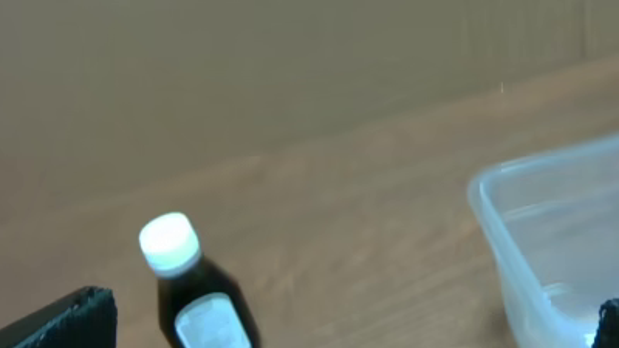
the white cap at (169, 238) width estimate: 3 centimetres
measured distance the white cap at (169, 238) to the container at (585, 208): 25 centimetres
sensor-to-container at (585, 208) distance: 32 centimetres
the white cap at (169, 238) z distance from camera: 29 centimetres
